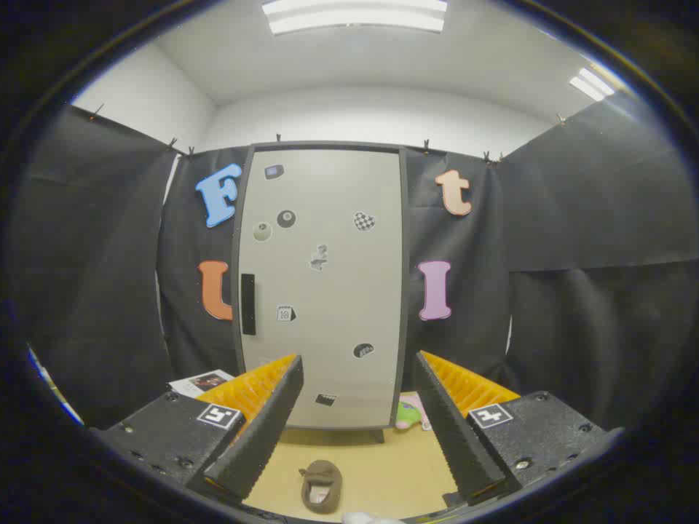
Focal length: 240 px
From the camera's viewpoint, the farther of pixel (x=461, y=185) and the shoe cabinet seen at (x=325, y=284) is pixel (x=461, y=185).
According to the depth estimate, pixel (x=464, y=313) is 1060 mm from the camera.
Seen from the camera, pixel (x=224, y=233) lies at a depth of 1026 mm.
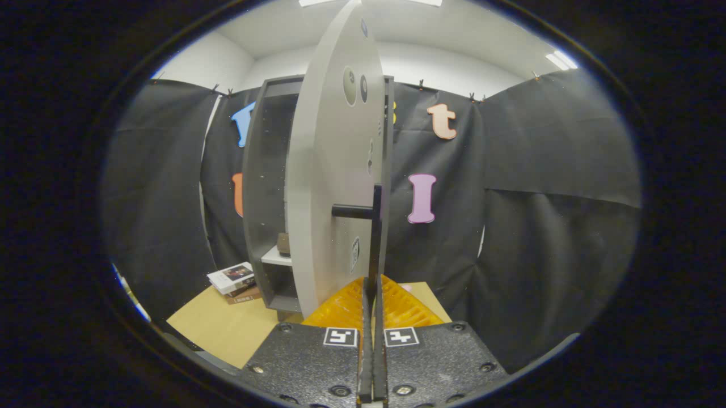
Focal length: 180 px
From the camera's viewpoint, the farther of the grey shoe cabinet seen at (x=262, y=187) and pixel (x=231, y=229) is pixel (x=231, y=229).
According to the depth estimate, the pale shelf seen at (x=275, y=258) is 505 mm from the camera.
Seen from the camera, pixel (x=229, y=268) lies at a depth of 658 mm.
